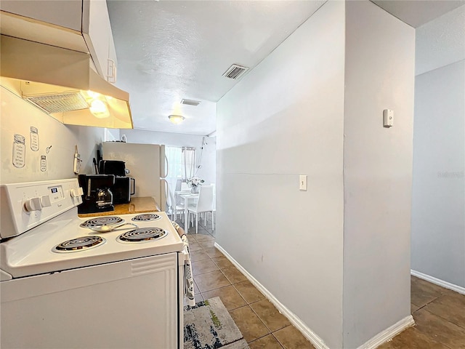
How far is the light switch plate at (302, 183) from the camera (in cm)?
158.1
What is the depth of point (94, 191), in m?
1.622
